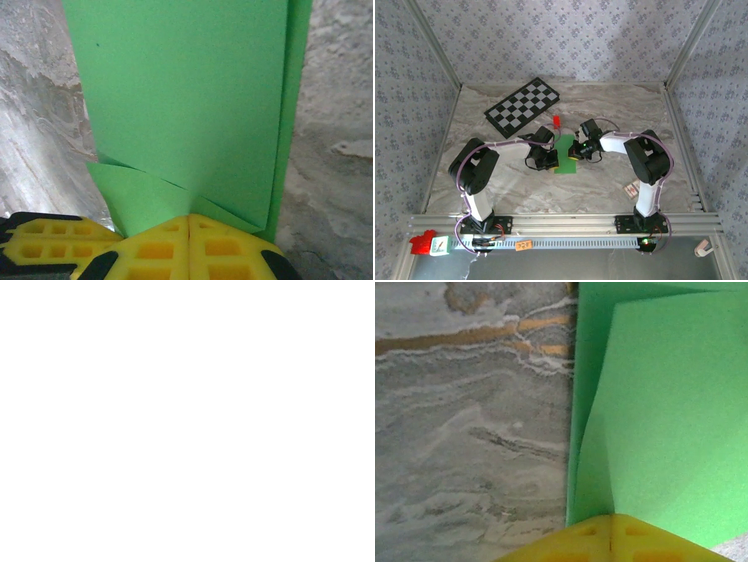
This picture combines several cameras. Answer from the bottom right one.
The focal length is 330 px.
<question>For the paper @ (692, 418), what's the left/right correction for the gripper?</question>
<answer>right 2.2 centimeters</answer>
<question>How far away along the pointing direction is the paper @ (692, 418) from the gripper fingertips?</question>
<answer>1.1 centimeters</answer>
